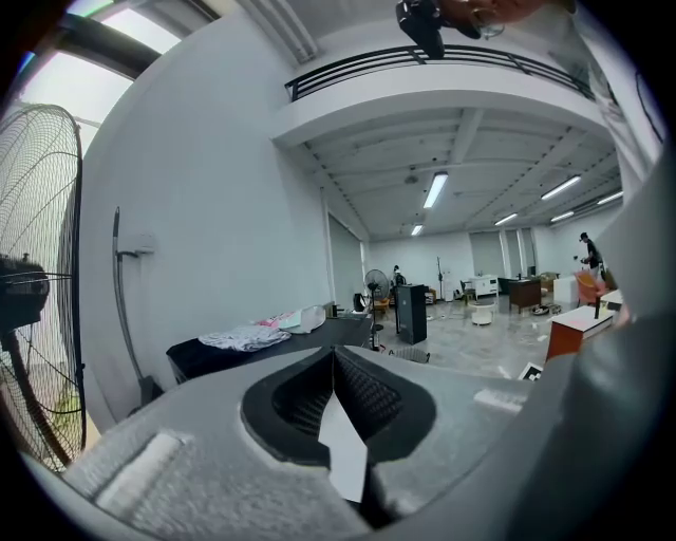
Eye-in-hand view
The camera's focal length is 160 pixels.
Does pixel x=295, y=185 sit beyond the 2.6m mark from the camera?
1) Yes
2) No

2

Tell me the distance between the camera and pixel x=457, y=198.
1) 4.35m
2) 1.96m
3) 2.92m

3

how far away is pixel x=440, y=344 from the camera in this shot
1) 2.26m
2) 1.06m
3) 0.73m
4) 1.55m

1

In this photo, does pixel x=473, y=346 lie less than 1m from the point the shot was taken from?
1) No
2) Yes

1

How much distance separates the camera from pixel x=463, y=356?
1) 3.52m
2) 1.77m

2

Taking 0.4m as the threshold, is pixel x=372, y=327 beyond it from the camera?
1) Yes
2) No

1

